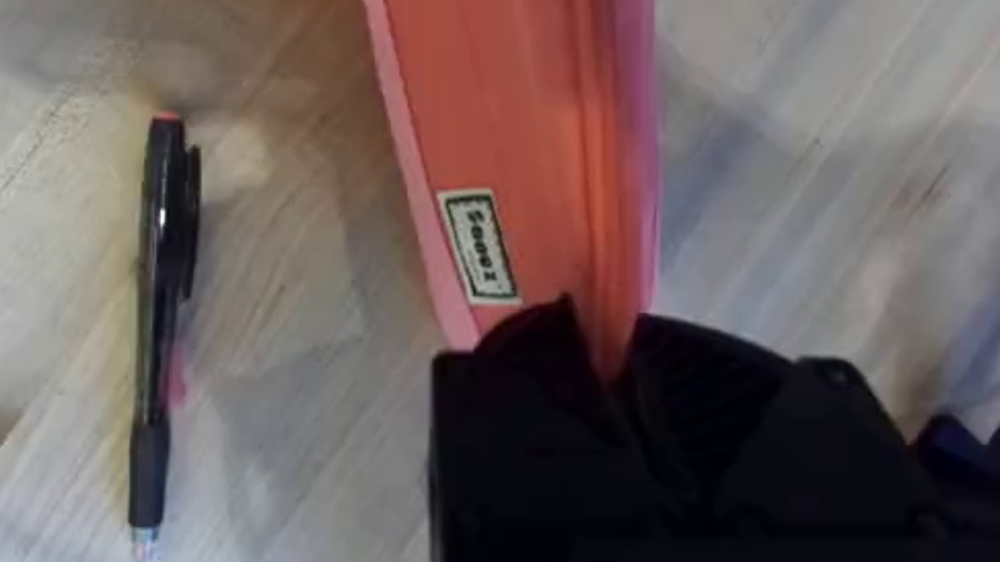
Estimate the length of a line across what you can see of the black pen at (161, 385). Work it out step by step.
True size ≈ 13.6 cm
Endpoints: (153, 545), (175, 117)
Size in pixels = √((175 − 153)² + (545 − 117)²) = 429 px
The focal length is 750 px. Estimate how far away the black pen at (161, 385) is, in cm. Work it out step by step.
Depth = focal length × true size ÷ size in pixels = 750 × 13.6 ÷ 429 = 23.8 cm
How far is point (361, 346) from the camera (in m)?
0.258
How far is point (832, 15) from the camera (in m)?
0.292
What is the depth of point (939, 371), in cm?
33.7
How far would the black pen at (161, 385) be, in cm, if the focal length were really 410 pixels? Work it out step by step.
Depth = focal length × true size ÷ size in pixels = 410 × 13.6 ÷ 429 = 13.0 cm
